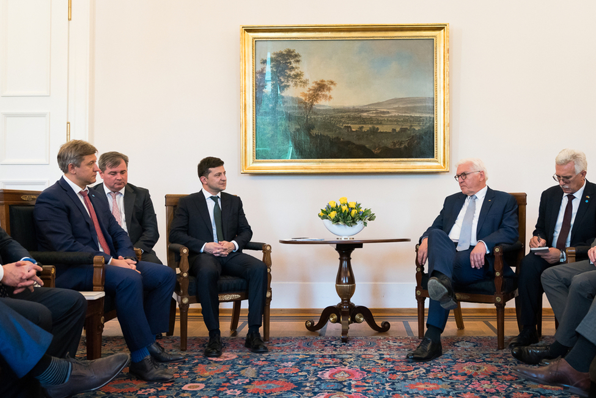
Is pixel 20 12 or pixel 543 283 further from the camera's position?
pixel 20 12

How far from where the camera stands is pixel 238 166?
492 cm

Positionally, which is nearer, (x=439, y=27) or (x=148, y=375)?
(x=148, y=375)

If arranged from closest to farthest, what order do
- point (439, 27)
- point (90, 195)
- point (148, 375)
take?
point (148, 375) → point (90, 195) → point (439, 27)

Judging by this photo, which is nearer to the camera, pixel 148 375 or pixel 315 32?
pixel 148 375

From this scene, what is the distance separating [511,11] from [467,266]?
279 centimetres

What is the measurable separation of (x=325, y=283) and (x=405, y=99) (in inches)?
76.9

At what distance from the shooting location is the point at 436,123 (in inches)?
189

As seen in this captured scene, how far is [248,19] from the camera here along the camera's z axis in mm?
4906

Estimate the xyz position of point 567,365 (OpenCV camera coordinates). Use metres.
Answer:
(1.29, 0.80, 2.39)

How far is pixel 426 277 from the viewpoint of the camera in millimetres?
3584

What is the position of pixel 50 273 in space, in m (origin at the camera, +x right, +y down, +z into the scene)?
(-1.26, 0.38, 2.54)

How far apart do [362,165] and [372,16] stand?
1.46m

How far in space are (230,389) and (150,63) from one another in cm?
350

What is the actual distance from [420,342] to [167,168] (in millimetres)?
2875

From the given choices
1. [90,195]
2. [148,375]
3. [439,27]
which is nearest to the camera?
[148,375]

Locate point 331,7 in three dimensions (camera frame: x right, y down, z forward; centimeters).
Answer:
(33, -188, 489)

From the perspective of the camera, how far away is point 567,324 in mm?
2623

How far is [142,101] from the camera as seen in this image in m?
4.94

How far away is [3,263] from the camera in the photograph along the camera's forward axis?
8.29 feet

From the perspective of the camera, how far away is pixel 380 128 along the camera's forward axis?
15.9 ft

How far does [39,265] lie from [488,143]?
397 cm

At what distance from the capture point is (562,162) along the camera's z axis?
3449 millimetres
